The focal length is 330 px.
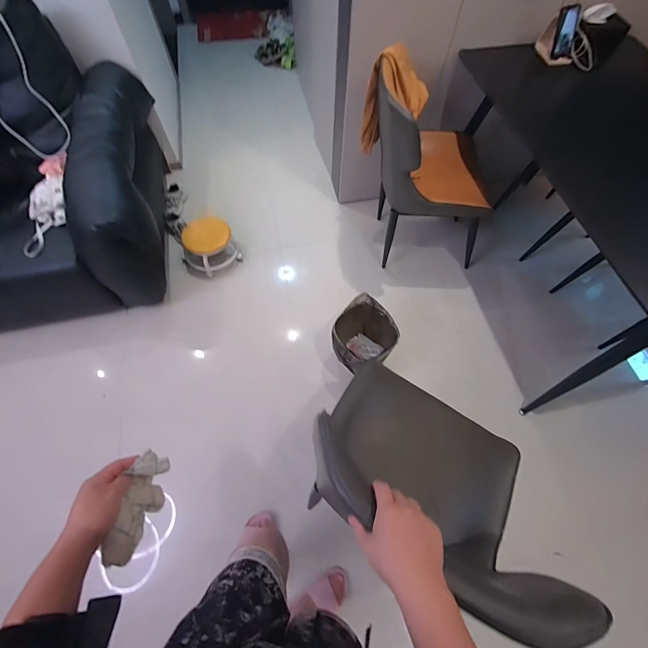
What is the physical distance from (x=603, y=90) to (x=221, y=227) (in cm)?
197.7

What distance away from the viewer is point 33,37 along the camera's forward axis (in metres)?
1.181

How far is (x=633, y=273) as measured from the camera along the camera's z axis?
5.448ft

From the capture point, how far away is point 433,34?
4.302ft

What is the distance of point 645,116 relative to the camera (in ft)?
5.042

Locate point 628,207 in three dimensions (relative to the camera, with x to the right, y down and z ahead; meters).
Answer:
(1.552, -0.591, 1.673)

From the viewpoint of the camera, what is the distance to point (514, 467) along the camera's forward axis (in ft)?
2.817

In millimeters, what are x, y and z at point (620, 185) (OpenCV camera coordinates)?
(1519, -710, 1682)

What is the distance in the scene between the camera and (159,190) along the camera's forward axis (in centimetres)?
177.6

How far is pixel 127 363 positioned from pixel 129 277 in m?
0.604

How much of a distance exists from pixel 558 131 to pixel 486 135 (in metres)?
0.438

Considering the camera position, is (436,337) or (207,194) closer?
(436,337)

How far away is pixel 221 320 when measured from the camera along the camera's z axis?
1.751m

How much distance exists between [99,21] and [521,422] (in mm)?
2601

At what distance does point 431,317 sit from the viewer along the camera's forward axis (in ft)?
5.626

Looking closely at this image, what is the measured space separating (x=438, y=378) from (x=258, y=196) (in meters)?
1.460

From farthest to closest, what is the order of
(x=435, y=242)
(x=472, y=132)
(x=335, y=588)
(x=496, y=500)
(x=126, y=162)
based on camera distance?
1. (x=435, y=242)
2. (x=472, y=132)
3. (x=126, y=162)
4. (x=335, y=588)
5. (x=496, y=500)

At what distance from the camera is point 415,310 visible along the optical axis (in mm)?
1735

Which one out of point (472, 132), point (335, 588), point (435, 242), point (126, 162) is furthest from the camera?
point (435, 242)

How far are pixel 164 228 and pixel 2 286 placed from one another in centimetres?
73.6

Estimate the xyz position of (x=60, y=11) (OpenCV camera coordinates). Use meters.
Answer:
(-1.107, -1.311, 1.379)

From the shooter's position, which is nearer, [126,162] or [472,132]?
[126,162]

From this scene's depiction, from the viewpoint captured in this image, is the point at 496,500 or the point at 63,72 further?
the point at 63,72
